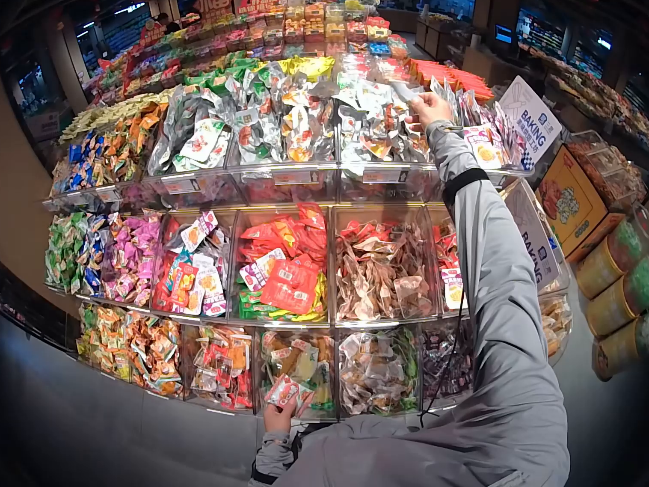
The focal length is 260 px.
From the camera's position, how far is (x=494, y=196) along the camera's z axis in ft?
0.91

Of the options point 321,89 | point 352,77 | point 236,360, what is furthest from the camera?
point 236,360

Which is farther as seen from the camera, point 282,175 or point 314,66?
point 314,66

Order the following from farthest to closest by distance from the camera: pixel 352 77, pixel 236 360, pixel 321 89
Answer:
1. pixel 236 360
2. pixel 352 77
3. pixel 321 89

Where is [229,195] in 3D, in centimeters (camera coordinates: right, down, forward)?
(-26.7, -13.2, 69.6)

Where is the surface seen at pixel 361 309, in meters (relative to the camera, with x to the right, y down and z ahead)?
(0.083, 0.150, 0.582)

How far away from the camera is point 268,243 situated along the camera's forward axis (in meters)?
0.66

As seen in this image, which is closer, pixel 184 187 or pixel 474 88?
pixel 184 187

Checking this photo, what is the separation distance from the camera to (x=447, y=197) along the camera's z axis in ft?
1.14

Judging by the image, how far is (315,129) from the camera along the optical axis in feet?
1.85

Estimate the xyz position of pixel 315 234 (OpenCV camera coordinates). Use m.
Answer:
(-0.022, -0.023, 0.651)

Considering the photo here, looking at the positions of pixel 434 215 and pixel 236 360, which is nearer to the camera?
pixel 434 215

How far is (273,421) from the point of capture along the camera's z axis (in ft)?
1.45

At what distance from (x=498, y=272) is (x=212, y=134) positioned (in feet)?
2.07

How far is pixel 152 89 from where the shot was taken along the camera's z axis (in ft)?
8.09

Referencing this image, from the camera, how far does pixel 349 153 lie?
546mm

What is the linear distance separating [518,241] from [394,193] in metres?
0.50

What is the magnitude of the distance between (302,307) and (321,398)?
37.6 centimetres

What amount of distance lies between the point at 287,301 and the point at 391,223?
345mm

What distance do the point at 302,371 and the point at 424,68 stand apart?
103.9 centimetres

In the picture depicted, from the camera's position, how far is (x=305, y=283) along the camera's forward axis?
2.113 feet

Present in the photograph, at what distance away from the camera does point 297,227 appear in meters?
0.67

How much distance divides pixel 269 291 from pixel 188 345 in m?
0.41
